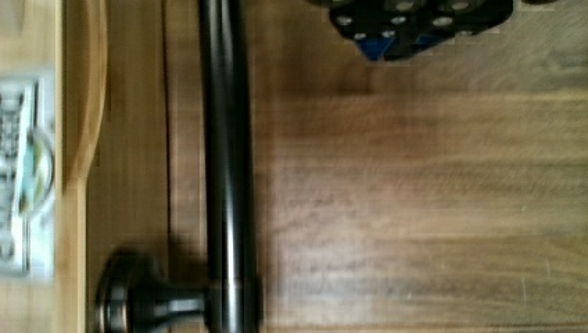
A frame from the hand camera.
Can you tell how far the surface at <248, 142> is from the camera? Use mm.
Somewhere near 195mm.
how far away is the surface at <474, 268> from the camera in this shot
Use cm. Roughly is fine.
It's about 25cm away.
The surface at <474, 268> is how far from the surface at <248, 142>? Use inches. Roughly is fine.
Straight line: 6in.
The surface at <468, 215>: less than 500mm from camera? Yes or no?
yes
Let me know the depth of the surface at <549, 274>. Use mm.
It's roughly 244mm from the lens.
